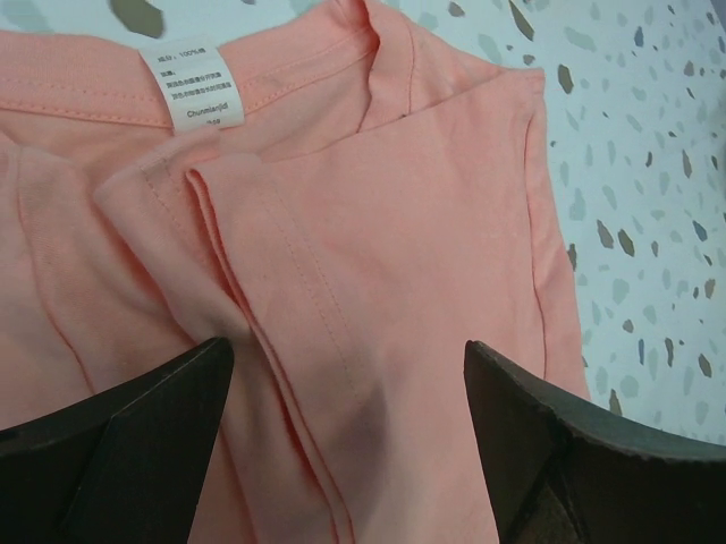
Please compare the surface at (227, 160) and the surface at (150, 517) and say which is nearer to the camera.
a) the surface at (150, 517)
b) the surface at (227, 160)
a

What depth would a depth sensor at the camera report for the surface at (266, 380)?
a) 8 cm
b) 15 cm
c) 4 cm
b

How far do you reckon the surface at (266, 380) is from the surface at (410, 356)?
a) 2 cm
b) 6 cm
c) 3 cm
b

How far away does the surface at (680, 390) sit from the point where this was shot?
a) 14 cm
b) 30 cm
b

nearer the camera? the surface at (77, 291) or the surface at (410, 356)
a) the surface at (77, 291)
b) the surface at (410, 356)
a

